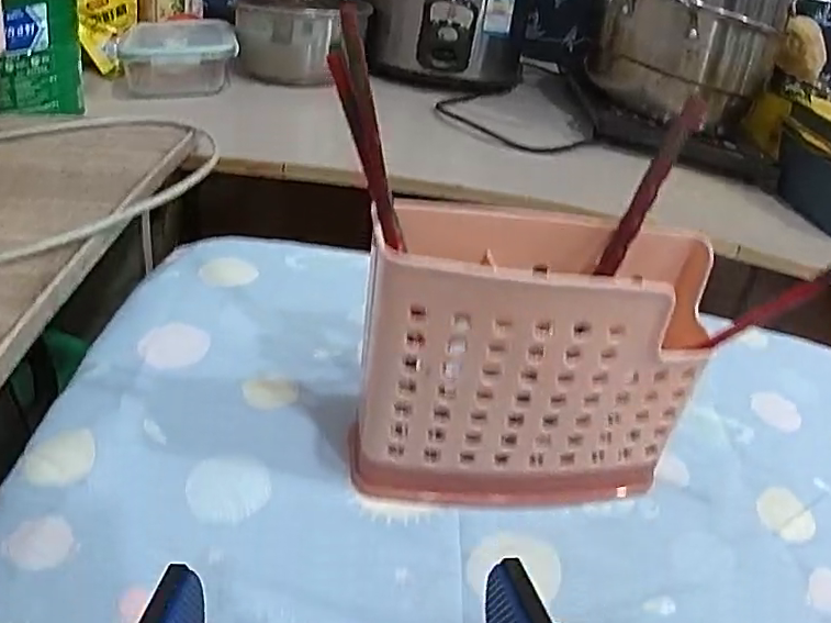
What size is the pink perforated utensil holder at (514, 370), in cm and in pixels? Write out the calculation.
Actual span ≈ 15.8 cm
Opposite edges: (519, 503), (545, 213)
Apparent span = √((545 - 519)² + (503 - 213)²) = 291 px
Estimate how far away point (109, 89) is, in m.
0.78
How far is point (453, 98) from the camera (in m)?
0.82
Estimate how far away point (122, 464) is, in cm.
36.8
